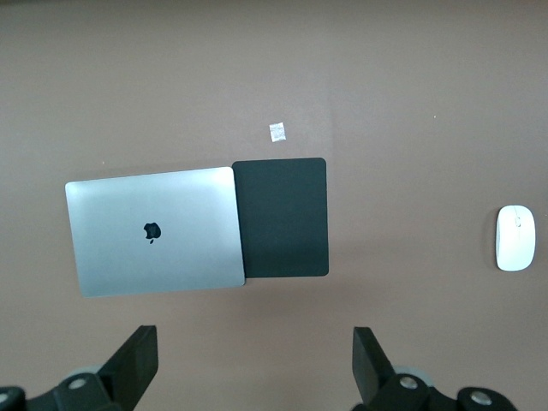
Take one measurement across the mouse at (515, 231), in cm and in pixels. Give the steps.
Physical span ~ 11.2 cm
Endpoints: (515, 205), (515, 271)
Span in the image = 271 - 205 = 66 px
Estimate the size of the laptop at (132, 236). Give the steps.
Physical span ~ 30.2 cm
Endpoints: (73, 242), (238, 226)
Span in the image = sqrt((238 - 73)**2 + (242 - 226)**2) = 166 px
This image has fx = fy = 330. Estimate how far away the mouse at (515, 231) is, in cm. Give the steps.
Distance from the camera = focal length * physical span / span in the image = 330 * 11.2 / 66 = 56.0 cm
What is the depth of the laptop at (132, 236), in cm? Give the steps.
Distance from the camera = focal length * physical span / span in the image = 330 * 30.2 / 166 = 60.0 cm
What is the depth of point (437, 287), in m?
0.583
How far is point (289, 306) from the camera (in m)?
0.598
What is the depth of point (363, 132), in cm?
56.1
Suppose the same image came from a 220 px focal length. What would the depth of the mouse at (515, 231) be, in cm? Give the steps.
Distance from the camera = focal length * physical span / span in the image = 220 * 11.2 / 66 = 37.3 cm
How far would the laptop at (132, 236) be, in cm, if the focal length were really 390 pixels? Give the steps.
Distance from the camera = focal length * physical span / span in the image = 390 * 30.2 / 166 = 71.0 cm
